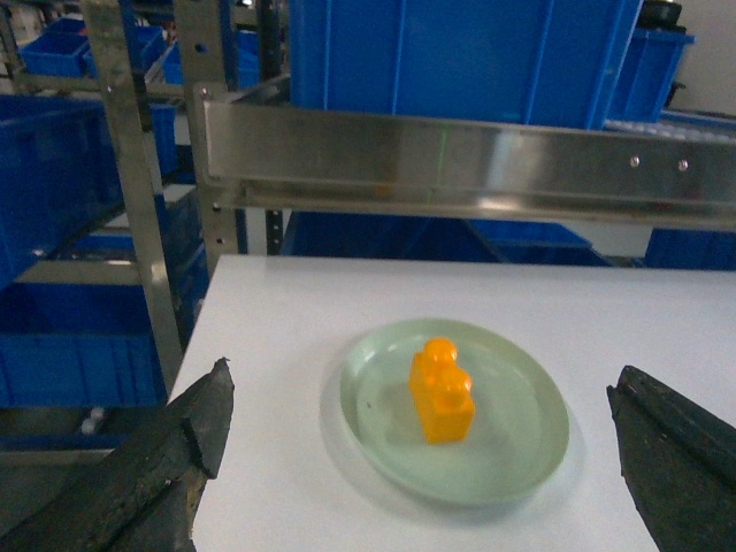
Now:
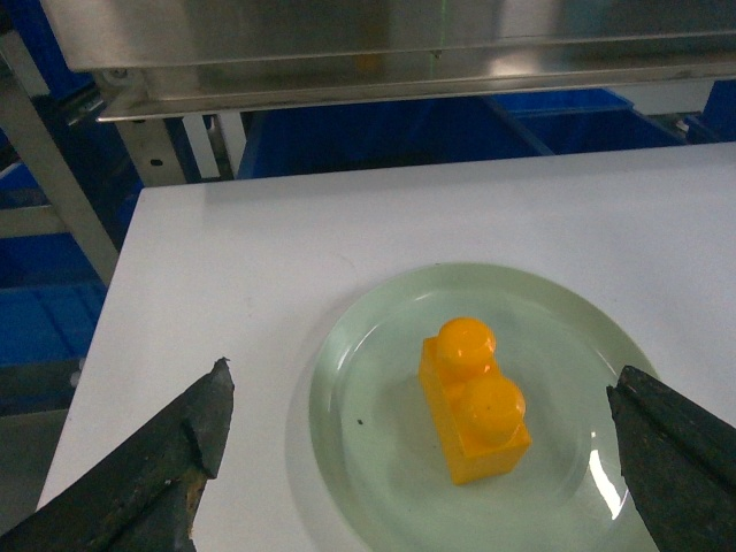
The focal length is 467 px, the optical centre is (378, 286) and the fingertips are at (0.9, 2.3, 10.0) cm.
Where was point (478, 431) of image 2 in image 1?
[444, 396]
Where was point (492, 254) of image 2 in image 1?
[461, 319]
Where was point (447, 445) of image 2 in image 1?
[424, 415]
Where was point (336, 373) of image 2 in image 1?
[354, 377]
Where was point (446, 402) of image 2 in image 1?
[425, 387]
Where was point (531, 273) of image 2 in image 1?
[485, 328]
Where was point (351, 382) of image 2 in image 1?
[363, 384]
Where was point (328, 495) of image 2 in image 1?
[352, 437]
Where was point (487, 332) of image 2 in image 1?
[452, 347]
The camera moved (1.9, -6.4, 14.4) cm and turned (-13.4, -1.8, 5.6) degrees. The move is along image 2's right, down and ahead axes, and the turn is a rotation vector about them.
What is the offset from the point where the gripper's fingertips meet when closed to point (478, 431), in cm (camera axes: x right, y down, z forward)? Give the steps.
Same point in image 1: (444, 396)
Lens distortion: small
Corrected for the turn = (444, 396) rotated by (13.4, 1.8, -5.6) degrees = (462, 278)
Shift in y = 278 - 431 = -153 px
Pixels from centre = 278 - 286 = -8 px
Depth = (focal length · move down - pixels from centre · move ahead) / shift = (467 · (-6.4) - (-8) · 14.4) / (-153) = (-2988.8 - (-115.2)) / (-153) = -2873.6 / (-153) = 18.8 cm
Right of the camera = (x - centre x) · depth / focal length = (478 - 378) · 18.8 / 467 = 4.0 cm
Down from the camera = (y - centre y) · depth / focal length = (431 - 286) · 18.8 / 467 = 5.8 cm
From the fingertips = (right, down, depth) - fingertips = (4.0, 5.8, 18.8) - (0.9, 2.3, 10.0) = (3.1, 3.5, 8.8) cm
Would the fingertips close on that exact spot? no
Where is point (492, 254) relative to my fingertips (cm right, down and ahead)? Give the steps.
Same point in image 1: (461, 319)
Lens distortion: small
Corrected for the turn = (461, 319) rotated by (13.4, 1.8, -5.6) degrees = (475, 200)
Shift in y = 200 - 254 = -54 px
Pixels from centre = 200 - 286 = -86 px
Depth = (focal length · move down - pixels from centre · move ahead) / shift = (467 · (-6.4) - (-86) · 14.4) / (-54) = (-2988.8 - (-1238.4)) / (-54) = -1750.4 / (-54) = 32.4 cm
Right of the camera = (x - centre x) · depth / focal length = (492 - 378) · 32.4 / 467 = 7.9 cm
Down from the camera = (y - centre y) · depth / focal length = (254 - 286) · 32.4 / 467 = -2.2 cm
From the fingertips = (right, down, depth) - fingertips = (7.9, -2.2, 32.4) - (0.9, 2.3, 10.0) = (7.0, -4.5, 22.4) cm
Would the fingertips close on that exact spot? no
